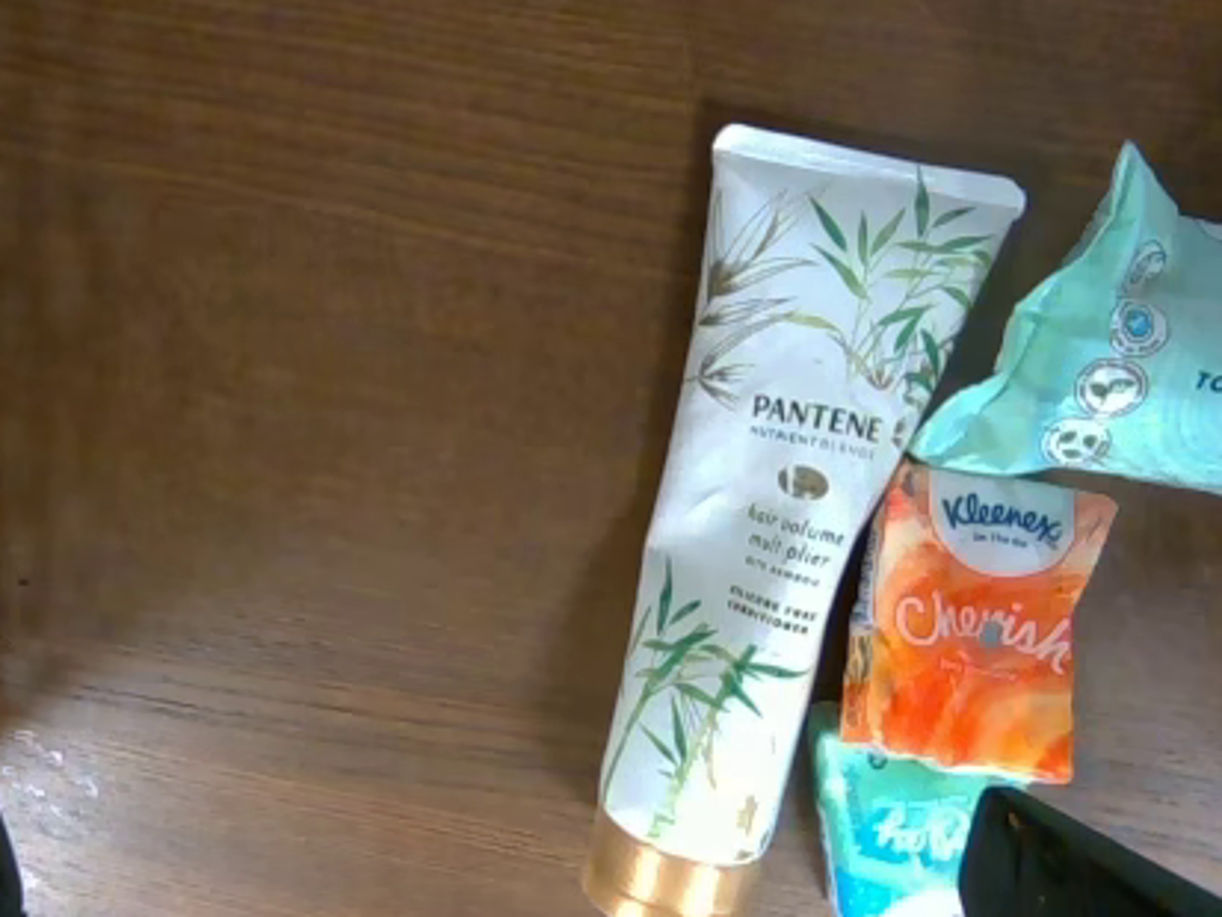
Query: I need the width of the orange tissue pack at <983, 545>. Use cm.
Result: About 5.0 cm
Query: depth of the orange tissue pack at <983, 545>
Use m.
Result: About 0.238 m
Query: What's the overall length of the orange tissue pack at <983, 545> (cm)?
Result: About 7.3 cm
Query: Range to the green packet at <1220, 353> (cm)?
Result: About 21.0 cm
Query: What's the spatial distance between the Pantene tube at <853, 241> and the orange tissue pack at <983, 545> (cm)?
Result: About 8.2 cm
